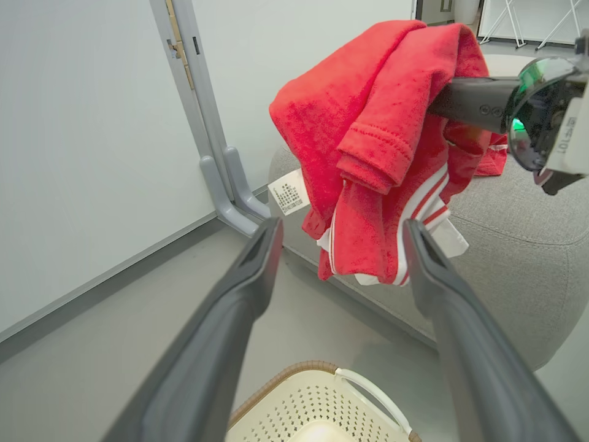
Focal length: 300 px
depth from camera for the spot at pixel [142, 139]
In millimetres, please. Answer: About 674 millimetres.
depth from camera for the spot at pixel [553, 45]
In millimetres, please. Answer: About 2632 millimetres.
depth from camera for the spot at pixel [89, 111]
In millimetres, please. Answer: About 591 millimetres.
depth from camera for the spot at pixel [497, 207]
In millimetres, please. Answer: About 344 millimetres.
